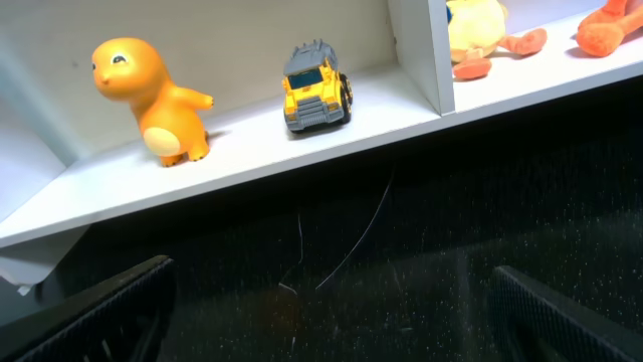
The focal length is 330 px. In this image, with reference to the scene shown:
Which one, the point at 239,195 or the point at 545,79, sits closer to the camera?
the point at 545,79

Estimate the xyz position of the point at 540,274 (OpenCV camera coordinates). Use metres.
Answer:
(0.163, 0.066, 0.232)

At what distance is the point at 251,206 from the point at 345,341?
22.8 centimetres

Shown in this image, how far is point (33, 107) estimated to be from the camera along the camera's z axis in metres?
0.475

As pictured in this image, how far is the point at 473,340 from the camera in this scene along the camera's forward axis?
21.0 centimetres

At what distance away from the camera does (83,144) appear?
522mm

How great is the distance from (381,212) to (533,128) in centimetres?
20.8

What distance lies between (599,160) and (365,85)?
9.63 inches

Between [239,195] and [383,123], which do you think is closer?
[383,123]

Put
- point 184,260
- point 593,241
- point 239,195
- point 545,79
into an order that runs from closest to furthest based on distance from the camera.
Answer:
point 593,241 → point 545,79 → point 184,260 → point 239,195

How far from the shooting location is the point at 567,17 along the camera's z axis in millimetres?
372

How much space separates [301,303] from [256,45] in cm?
33.1

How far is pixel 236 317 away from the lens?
0.285m

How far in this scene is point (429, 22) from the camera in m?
0.241

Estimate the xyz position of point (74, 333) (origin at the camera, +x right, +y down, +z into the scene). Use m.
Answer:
(-0.046, 0.029, 0.062)

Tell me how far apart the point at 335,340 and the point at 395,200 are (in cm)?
16.0

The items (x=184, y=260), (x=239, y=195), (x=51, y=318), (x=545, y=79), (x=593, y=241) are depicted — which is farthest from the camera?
(x=239, y=195)

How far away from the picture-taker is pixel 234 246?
365 millimetres

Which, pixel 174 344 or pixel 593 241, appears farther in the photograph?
pixel 174 344

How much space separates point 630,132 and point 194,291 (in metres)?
0.461

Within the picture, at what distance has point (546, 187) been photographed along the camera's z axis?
295 millimetres

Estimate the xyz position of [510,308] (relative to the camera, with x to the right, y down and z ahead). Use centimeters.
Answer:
(5.2, 3.4, 8.6)

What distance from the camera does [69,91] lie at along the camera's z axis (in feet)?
1.548
